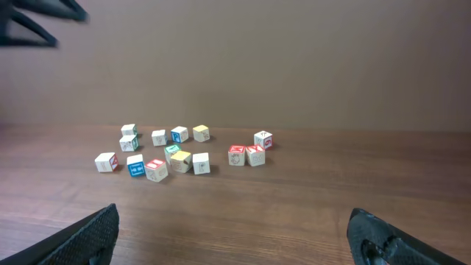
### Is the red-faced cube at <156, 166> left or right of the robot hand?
left

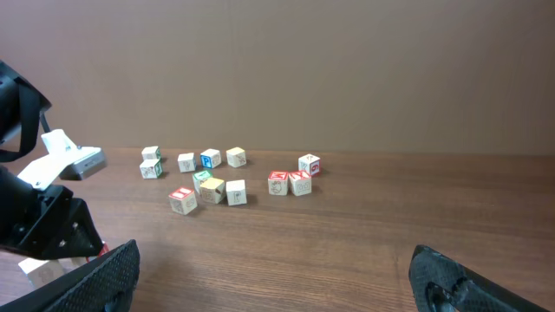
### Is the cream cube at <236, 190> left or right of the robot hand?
left

